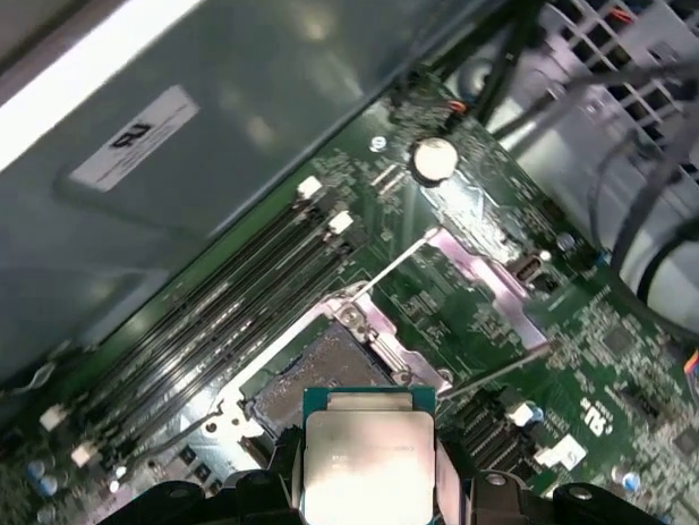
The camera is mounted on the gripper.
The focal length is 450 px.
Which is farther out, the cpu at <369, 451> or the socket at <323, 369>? The socket is more distant.
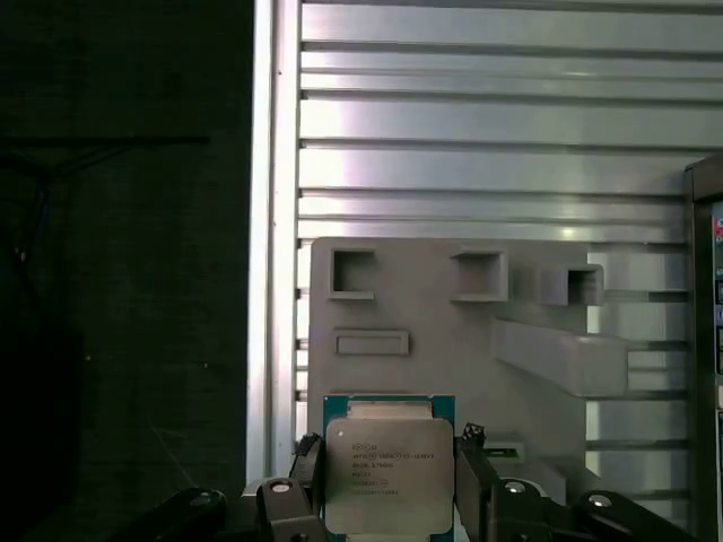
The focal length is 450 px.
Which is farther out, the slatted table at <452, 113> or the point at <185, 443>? The point at <185, 443> is more distant.
